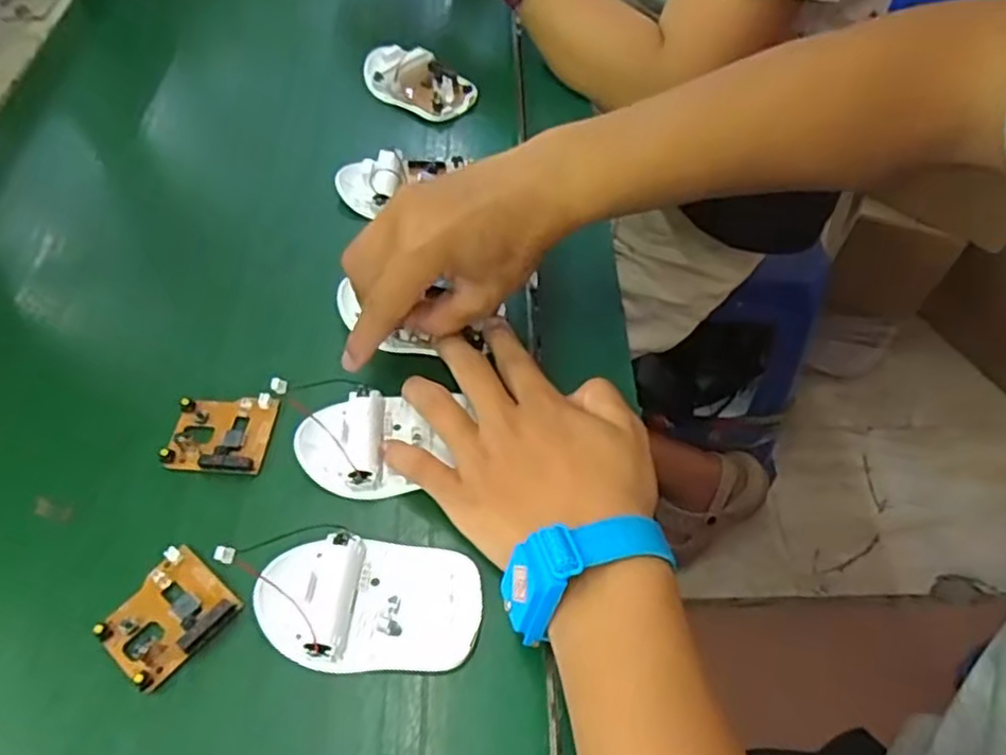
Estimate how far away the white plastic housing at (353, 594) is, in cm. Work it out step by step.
Endpoints: (252, 605), (483, 605)
True span ≈ 10.2 cm
Apparent span = 483 - 252 = 231 px
Focal length ≈ 710 px
Distance from the camera = focal length · true span / apparent span = 710 · 10.2 / 231 = 31.4 cm
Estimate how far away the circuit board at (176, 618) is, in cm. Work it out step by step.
Endpoints: (114, 663), (212, 570)
True span ≈ 6.0 cm
Apparent span = √((212 - 114)² + (663 - 570)²) = 135 px
Distance from the camera = focal length · true span / apparent span = 710 · 6.0 / 135 = 31.6 cm
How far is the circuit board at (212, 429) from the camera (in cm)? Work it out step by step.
Endpoints: (158, 451), (267, 450)
True span ≈ 5.6 cm
Apparent span = √((267 - 158)² + (451 - 450)²) = 109 px
Distance from the camera = focal length · true span / apparent span = 710 · 5.6 / 109 = 36.5 cm
